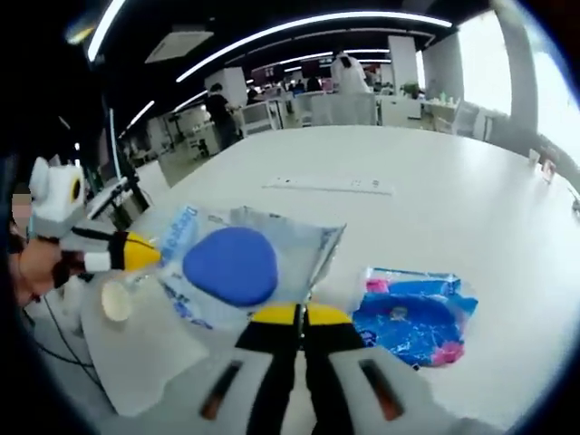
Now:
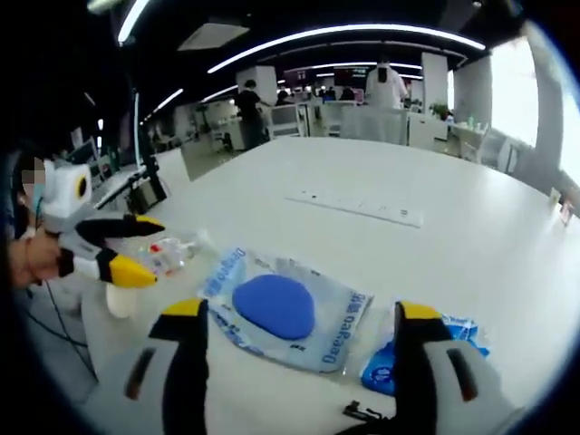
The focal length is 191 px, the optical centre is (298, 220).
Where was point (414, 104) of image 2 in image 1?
[385, 87]
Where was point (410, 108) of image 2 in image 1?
[381, 91]
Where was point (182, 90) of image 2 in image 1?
[153, 101]
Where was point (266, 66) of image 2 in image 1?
[234, 67]
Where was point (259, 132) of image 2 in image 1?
[233, 133]
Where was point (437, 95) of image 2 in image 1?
[407, 76]
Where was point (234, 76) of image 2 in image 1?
[203, 82]
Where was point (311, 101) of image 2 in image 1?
[281, 96]
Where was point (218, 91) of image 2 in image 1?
[189, 98]
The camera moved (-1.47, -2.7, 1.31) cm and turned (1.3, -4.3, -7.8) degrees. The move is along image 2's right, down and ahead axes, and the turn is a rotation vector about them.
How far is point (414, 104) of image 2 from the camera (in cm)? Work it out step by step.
Same point in image 1: (385, 87)
Lens distortion: too large to triangulate
Depth by eye ≈ 370.5 cm
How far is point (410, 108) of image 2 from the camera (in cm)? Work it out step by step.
Same point in image 1: (381, 91)
Lens distortion: too large to triangulate
Depth by eye ≈ 354.8 cm
